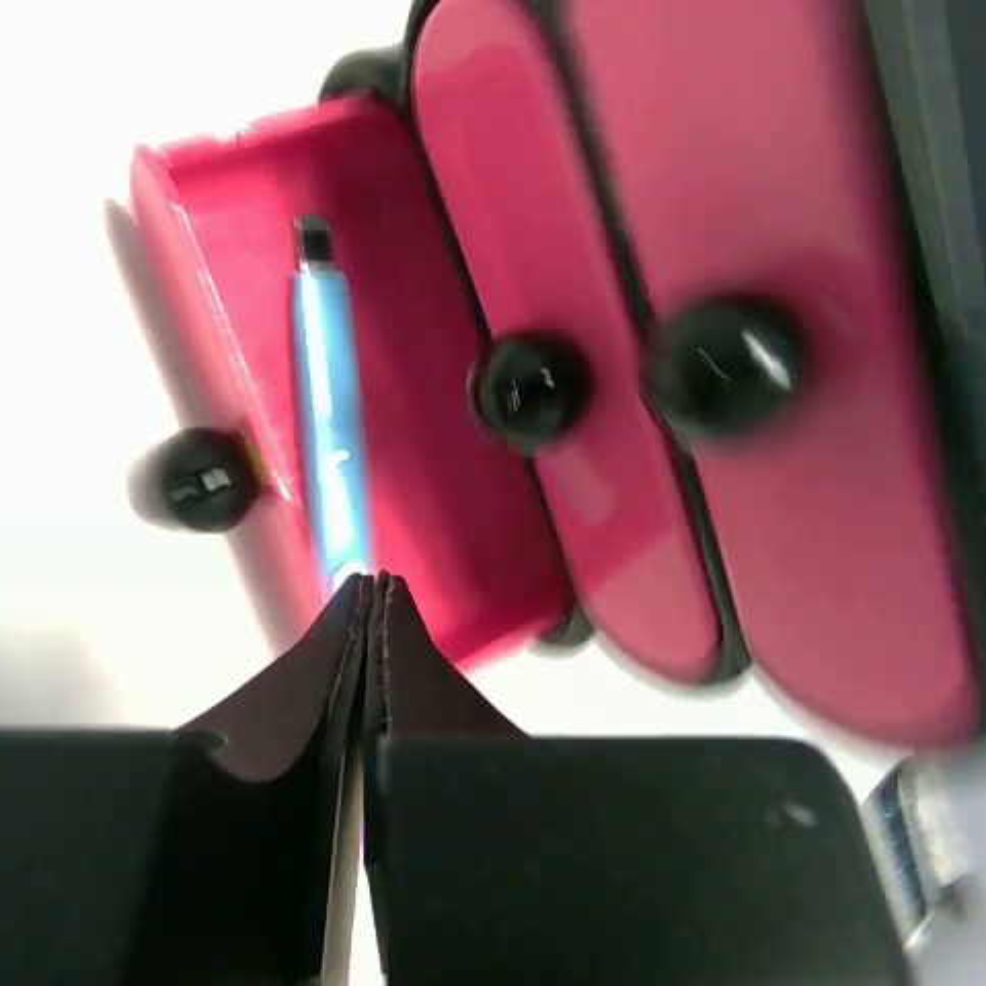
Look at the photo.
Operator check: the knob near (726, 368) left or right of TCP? right
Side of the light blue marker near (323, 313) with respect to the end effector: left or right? left
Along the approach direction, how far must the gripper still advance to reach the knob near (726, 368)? around 2.8 cm
